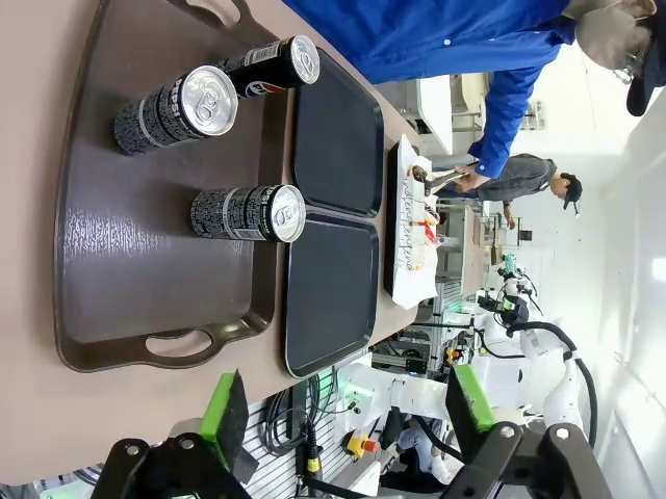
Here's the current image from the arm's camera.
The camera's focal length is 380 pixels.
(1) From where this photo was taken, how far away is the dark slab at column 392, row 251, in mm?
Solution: 917
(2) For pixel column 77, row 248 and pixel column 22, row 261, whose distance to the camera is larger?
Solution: pixel column 77, row 248
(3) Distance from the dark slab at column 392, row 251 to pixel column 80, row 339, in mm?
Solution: 747
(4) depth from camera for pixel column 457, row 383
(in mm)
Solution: 121
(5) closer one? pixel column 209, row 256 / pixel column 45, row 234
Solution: pixel column 45, row 234
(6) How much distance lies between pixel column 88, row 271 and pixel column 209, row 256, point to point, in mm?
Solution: 148
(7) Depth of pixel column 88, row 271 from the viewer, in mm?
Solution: 278
